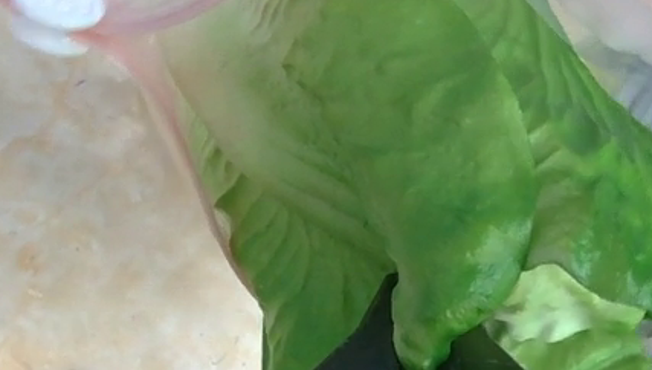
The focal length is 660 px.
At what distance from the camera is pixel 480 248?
9.6cm

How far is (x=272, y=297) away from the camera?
14.6 centimetres

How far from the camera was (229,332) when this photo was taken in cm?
41.2

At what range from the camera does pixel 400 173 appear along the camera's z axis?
106 millimetres

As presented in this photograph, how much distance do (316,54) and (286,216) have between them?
3.7 centimetres

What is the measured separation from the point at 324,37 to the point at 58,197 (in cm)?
28.2

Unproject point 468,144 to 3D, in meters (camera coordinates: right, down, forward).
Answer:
(0.023, -0.006, 0.103)

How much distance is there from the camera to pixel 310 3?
0.433 feet

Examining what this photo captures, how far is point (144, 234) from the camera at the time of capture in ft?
1.28

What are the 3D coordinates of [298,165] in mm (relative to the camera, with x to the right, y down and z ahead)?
(-5, -4, 137)

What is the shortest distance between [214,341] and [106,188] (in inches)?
4.28

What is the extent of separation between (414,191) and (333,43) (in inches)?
1.39

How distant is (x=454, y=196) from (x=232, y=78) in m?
0.07

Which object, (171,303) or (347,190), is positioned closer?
(347,190)

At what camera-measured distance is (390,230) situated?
0.11 meters

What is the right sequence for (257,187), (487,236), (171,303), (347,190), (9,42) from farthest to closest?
(171,303)
(9,42)
(257,187)
(347,190)
(487,236)

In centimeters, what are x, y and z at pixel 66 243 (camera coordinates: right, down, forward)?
(-13.4, 3.1, 36.9)

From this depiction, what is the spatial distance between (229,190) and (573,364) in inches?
3.36

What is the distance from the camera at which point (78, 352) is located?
14.56 inches

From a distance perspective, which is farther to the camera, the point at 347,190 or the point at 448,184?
the point at 347,190

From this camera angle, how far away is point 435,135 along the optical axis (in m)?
0.11

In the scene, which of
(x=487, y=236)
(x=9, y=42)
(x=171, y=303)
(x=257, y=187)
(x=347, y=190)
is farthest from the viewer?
(x=171, y=303)

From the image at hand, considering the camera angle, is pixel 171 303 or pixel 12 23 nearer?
pixel 12 23
